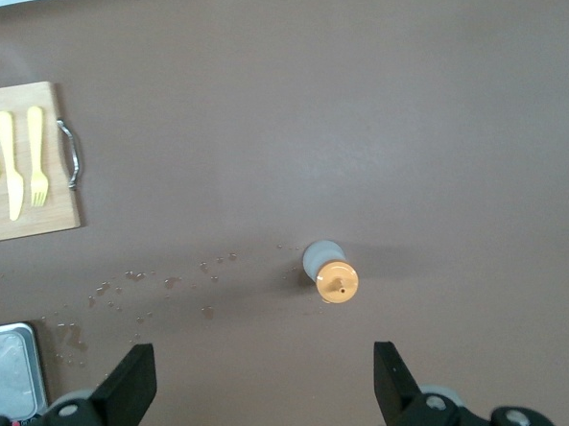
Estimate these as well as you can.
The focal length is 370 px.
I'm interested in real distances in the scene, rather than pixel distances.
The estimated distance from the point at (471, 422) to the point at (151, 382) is 4.6 in.
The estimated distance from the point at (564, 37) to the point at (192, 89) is 24.7 in.
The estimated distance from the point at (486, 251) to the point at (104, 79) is 27.7 in.
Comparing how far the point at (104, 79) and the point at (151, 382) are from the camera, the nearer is the point at (151, 382).
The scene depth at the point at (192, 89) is 24.1 in.
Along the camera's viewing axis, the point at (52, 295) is 24.8 in out.
